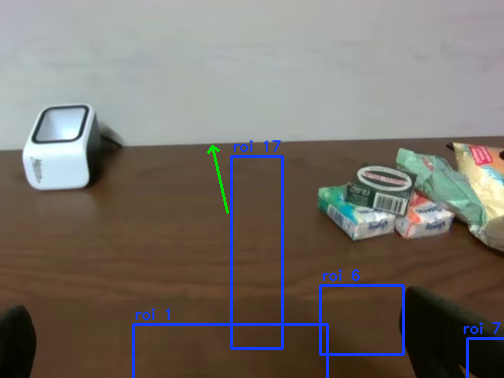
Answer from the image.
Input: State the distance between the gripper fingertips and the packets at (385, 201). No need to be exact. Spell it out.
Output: Thirty-three centimetres.
